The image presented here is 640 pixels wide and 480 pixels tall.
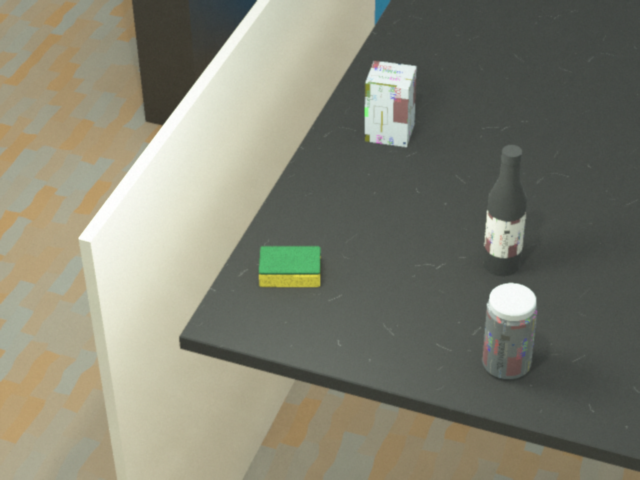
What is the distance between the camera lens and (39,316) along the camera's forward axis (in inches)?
141.92

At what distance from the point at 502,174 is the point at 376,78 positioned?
399 millimetres

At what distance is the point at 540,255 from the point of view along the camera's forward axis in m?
2.410

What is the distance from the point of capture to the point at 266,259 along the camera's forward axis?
2.362 m

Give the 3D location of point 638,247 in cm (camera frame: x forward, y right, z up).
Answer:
(242.1, 52.1, -1.2)

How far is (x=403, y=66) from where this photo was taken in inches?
102.21

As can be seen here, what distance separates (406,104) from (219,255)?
0.465 m

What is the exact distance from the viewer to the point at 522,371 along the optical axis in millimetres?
2194

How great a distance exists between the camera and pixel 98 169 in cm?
403.4

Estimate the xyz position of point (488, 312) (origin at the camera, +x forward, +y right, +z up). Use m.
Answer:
(2.144, 0.244, -0.105)

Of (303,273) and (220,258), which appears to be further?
(220,258)

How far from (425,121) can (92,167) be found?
62.19 inches

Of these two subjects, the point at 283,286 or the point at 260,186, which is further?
the point at 260,186

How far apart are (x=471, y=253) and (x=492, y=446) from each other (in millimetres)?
973

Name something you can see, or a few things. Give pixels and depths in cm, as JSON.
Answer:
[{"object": "box", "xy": [390, 103], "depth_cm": 257.6}, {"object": "sponge", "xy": [289, 267], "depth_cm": 234.7}]

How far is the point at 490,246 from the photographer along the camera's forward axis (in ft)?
7.697

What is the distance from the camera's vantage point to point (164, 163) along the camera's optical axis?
7.875 ft
